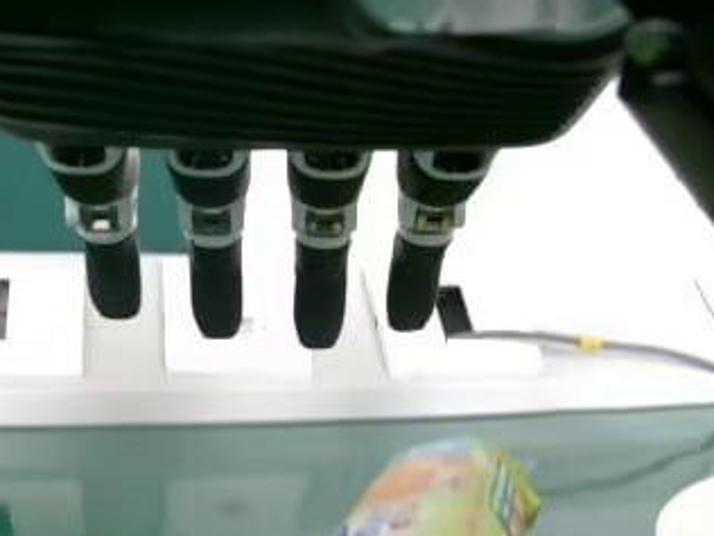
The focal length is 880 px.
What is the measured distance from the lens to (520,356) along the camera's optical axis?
52.2 centimetres

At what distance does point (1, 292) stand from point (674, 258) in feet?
1.566

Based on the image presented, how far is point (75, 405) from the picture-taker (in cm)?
41.6

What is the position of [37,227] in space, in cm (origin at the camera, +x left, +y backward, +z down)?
(18.1, -47.5, -2.5)

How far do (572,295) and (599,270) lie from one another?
43 mm

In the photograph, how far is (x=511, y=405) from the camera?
0.510 m

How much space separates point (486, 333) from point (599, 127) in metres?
0.195

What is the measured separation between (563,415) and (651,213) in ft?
0.655

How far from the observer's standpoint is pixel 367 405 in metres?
0.474

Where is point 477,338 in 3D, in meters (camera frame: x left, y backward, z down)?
(-0.073, -0.521, 0.042)

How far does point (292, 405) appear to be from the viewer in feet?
1.500

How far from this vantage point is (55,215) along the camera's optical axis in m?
0.478

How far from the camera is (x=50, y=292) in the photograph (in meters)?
0.442

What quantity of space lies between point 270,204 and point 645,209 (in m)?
0.291

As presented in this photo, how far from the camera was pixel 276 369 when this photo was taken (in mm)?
464

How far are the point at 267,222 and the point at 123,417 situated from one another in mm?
144

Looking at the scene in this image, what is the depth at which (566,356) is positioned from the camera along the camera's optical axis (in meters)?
0.533

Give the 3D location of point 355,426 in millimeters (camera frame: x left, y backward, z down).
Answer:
(0, -464, 85)
